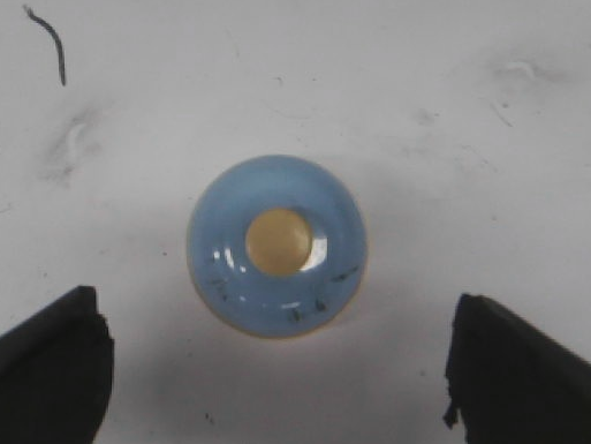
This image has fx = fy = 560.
**Check whether pixel [27, 212] lies at a greater depth than pixel [219, 231]. Reply YES or NO.**
YES.

**What is the distance between the camera and pixel [44, 58]?**
From the look of it, pixel [44, 58] is 209 millimetres from the camera.

**How far does the camera sit from pixel [237, 123]?**
In this image, the depth of pixel [237, 123] is roughly 212 millimetres.

**i need the depth for pixel [206, 422]**
Measured from the camera, pixel [206, 422] is 198 millimetres away.

